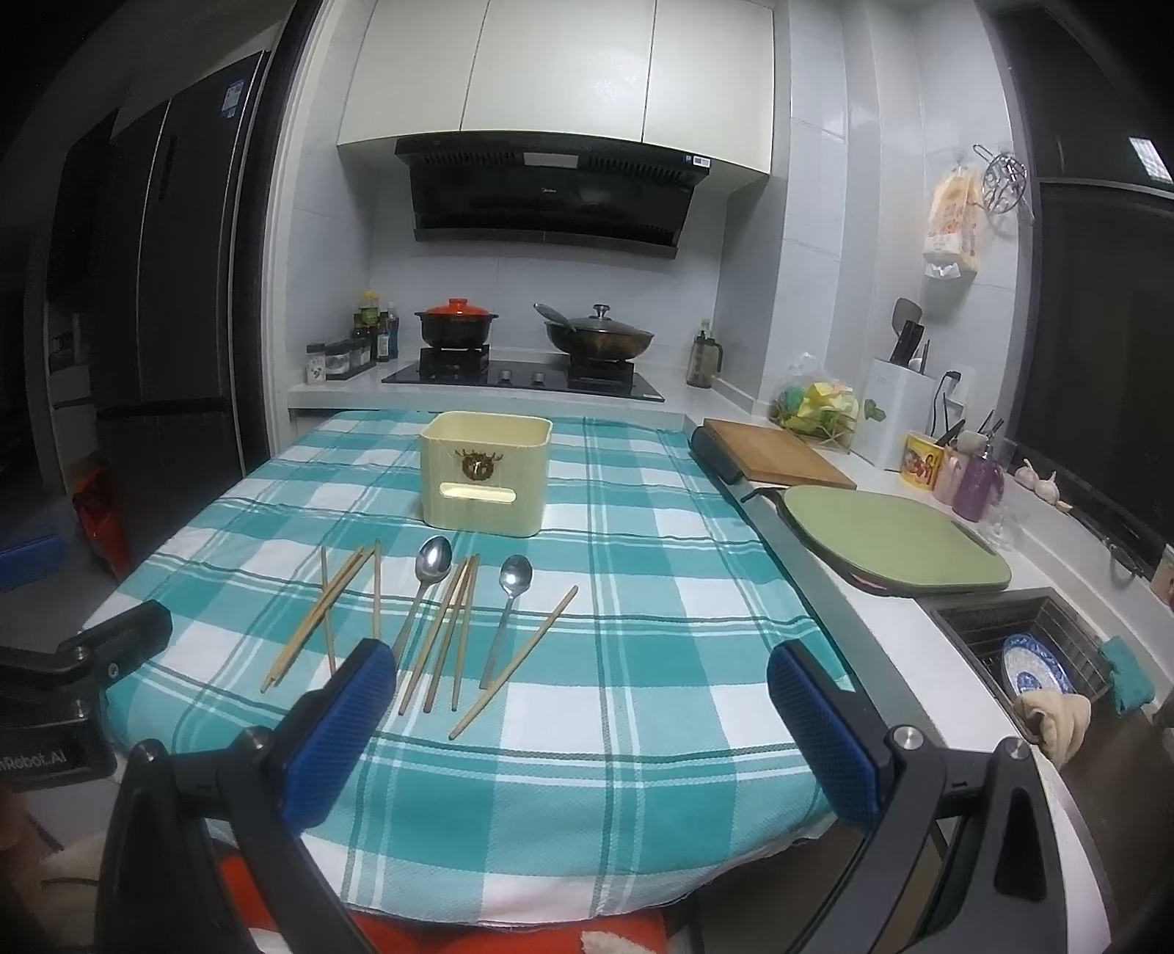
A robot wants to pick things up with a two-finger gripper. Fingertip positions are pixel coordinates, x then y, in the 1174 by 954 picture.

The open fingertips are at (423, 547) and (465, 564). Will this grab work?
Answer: Yes

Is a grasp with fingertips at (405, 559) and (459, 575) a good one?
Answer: Yes

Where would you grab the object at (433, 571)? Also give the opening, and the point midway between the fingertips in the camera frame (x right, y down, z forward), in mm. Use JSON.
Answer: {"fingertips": [[414, 578], [454, 551]], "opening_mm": 70, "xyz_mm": [-161, 63, 484]}

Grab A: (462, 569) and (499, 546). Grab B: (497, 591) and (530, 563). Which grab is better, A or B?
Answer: B

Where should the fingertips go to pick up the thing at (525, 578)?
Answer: [[492, 576], [540, 578]]

